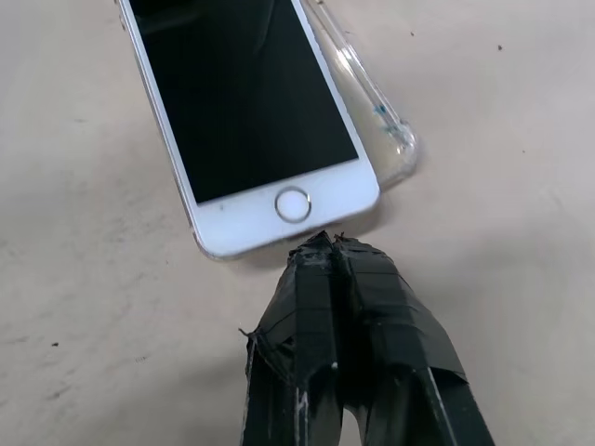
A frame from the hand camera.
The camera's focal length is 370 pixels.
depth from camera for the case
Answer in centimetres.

Around 13.2 centimeters

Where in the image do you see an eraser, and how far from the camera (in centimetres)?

Not in the image

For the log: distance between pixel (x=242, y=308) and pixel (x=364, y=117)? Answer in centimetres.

Around 7.9 centimeters

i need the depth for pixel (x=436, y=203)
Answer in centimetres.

Around 12.9 centimeters

